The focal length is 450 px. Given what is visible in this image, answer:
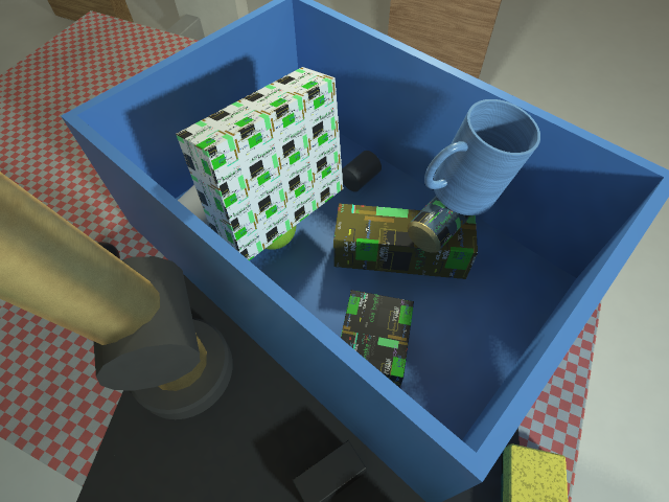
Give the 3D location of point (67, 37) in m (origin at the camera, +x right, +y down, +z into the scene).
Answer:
(-0.617, -0.494, 1.040)

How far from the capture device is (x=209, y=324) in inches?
23.62

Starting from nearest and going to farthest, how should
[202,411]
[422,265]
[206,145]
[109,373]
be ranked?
1. [109,373]
2. [206,145]
3. [202,411]
4. [422,265]

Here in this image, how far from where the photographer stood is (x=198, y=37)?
7.291ft

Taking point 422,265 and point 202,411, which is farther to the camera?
point 422,265

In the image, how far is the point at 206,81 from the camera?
67.3cm

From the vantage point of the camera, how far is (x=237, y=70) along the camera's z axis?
0.707 metres

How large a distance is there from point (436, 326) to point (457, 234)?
0.131m

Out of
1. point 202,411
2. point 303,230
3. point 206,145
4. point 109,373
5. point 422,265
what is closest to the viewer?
point 109,373

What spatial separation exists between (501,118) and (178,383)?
0.494 m

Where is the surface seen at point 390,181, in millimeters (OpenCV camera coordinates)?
(97, -120, 778)

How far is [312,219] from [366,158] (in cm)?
13.6

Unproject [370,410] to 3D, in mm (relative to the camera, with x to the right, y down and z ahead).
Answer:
(34, 148, 420)

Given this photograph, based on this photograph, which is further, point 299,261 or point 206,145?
point 299,261

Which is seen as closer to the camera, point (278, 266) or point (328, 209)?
point (278, 266)

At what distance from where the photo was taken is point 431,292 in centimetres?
65.8

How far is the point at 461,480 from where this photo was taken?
1.181 feet

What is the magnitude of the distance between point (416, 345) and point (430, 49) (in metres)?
1.601

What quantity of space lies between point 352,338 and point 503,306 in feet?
0.813

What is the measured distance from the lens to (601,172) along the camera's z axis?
53.3 centimetres

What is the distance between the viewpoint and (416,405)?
35.7 cm

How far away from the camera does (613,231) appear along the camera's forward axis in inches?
22.61

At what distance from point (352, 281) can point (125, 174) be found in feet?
1.099
